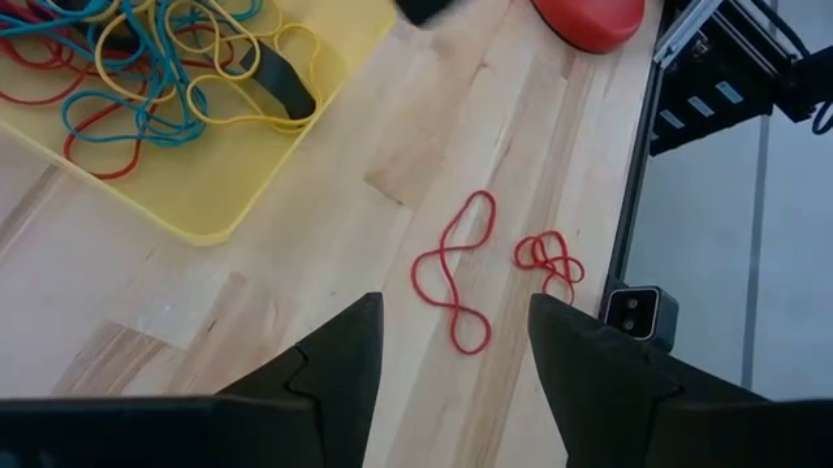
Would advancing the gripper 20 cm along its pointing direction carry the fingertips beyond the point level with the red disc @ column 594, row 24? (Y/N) N
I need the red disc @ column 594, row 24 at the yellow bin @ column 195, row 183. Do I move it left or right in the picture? left
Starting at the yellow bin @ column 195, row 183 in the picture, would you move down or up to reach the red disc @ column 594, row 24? up
